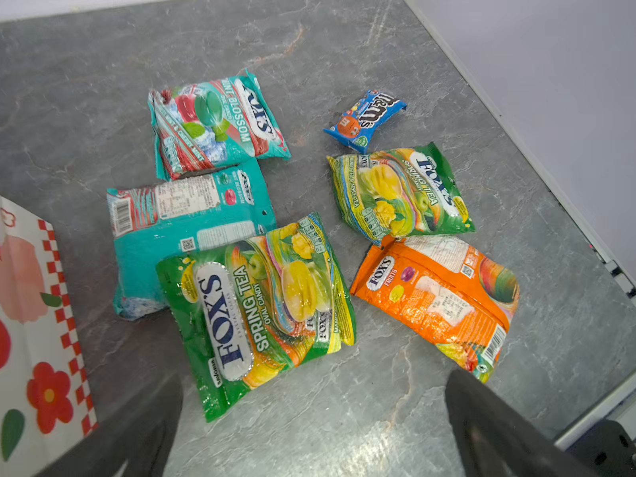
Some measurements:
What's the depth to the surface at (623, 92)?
The camera is separated from the surface at (623, 92) by 36.0 centimetres.
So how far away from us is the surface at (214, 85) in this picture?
Measured from the camera, the surface at (214, 85) is 32.2 centimetres away.
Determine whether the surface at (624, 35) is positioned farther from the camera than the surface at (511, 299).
yes
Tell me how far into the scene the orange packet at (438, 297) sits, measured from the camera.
The camera sees the orange packet at (438, 297) at a depth of 27.3 centimetres.
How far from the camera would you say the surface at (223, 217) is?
In this image, the depth of the surface at (223, 217) is roughly 27.3 centimetres.
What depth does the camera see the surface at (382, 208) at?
The distance from the camera to the surface at (382, 208) is 29.0 centimetres.
